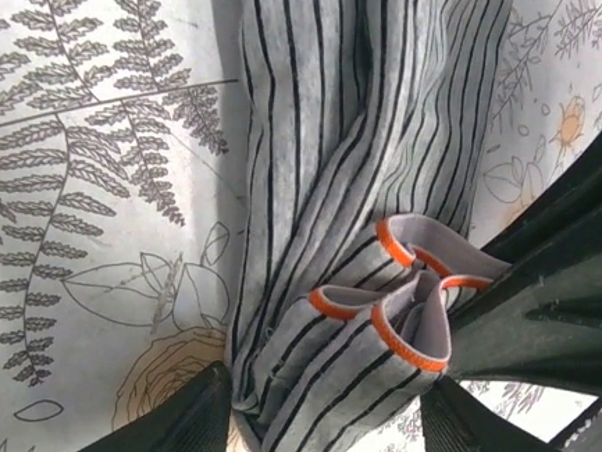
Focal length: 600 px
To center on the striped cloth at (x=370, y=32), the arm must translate right.
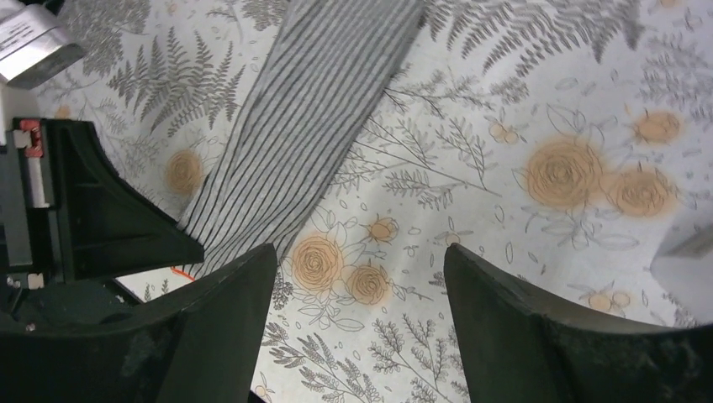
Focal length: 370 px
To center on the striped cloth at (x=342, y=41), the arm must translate left.
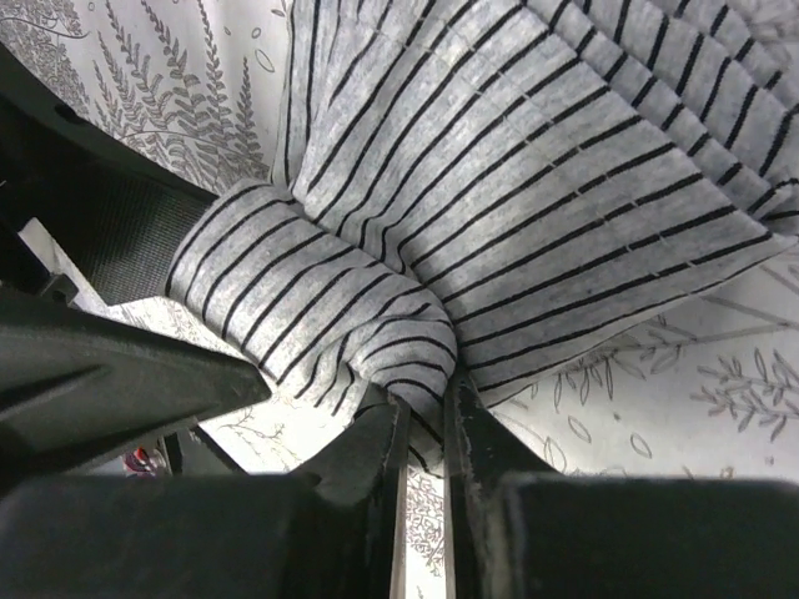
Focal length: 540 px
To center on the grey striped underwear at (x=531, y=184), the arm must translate right.
